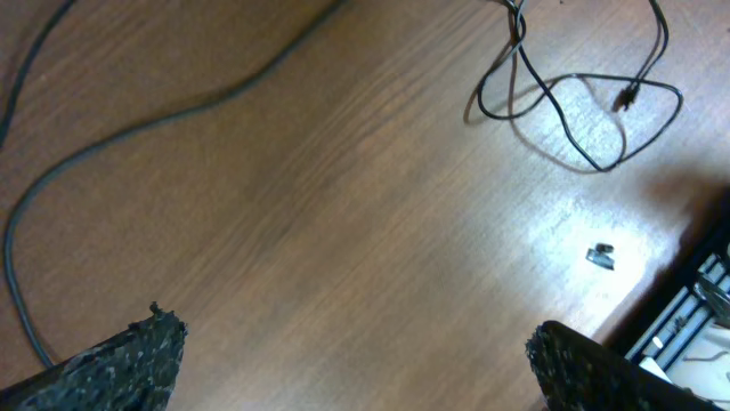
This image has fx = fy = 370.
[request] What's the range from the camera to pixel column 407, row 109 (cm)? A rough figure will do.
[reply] 31 centimeters
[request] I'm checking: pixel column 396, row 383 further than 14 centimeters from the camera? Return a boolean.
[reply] True
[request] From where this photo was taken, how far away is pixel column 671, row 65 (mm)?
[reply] 365 millimeters
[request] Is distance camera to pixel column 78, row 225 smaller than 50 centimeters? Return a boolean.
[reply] True
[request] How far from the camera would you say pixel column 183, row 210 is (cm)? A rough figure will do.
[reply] 28 centimeters
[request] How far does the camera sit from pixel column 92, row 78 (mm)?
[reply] 254 millimeters
